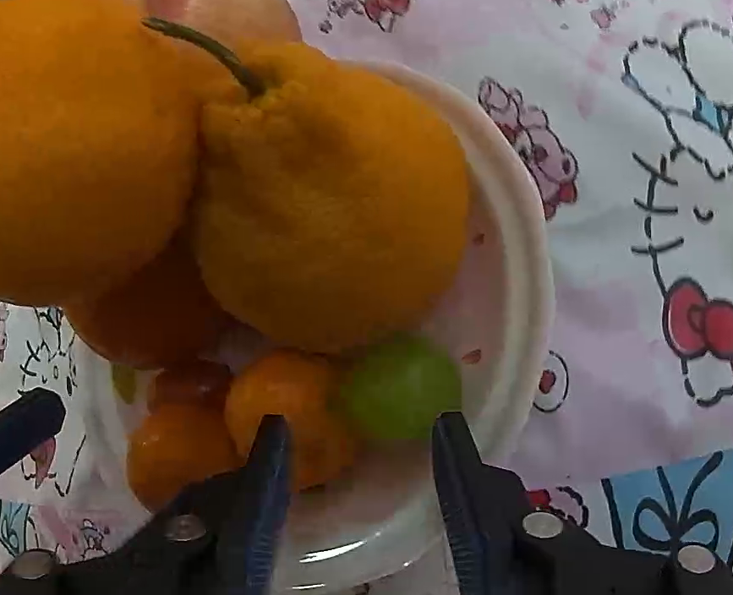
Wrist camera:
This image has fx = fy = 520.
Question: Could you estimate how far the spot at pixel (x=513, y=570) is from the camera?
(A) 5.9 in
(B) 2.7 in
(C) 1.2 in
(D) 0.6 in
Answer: B

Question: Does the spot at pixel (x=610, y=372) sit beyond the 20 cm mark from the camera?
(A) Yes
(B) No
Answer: B

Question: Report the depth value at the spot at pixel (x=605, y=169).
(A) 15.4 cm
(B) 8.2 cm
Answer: A

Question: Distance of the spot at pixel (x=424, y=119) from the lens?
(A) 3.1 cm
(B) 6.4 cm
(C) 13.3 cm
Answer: C

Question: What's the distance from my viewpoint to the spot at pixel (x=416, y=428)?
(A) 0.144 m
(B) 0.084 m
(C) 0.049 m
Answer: A

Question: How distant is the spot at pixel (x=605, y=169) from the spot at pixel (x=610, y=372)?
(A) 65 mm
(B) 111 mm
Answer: A

